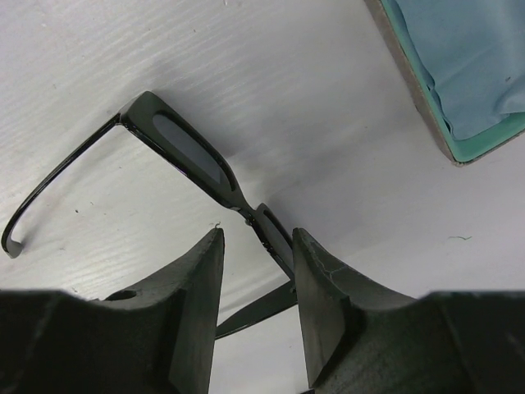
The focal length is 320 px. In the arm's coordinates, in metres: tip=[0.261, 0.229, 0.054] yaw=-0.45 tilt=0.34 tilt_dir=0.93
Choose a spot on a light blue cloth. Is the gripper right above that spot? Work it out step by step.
Light blue cloth: at (467, 41)
Going straight down, the gripper lands at: (257, 220)
Offset right in the picture ≈ 0.101 m
Offset up in the picture ≈ 0.076 m
Picture right, in the arm's axes = (cos(yaw), sin(yaw)) = (cos(-0.45), sin(-0.45)) = (0.900, -0.435)
Picture up, in the arm's axes = (-sin(yaw), cos(yaw)) = (0.435, 0.900)
Move = offset right × picture right + offset up × picture up = 0.101 × (0.900, -0.435) + 0.076 × (0.435, 0.900) = (0.124, 0.024) m
New position = tip + move = (0.261, 0.229) + (0.124, 0.024) = (0.385, 0.253) m
Length of the move = √(0.124² + 0.024²) = 0.126 m
Lined up (within 0.02 m)? 0.126 ≥ 0.02, so no
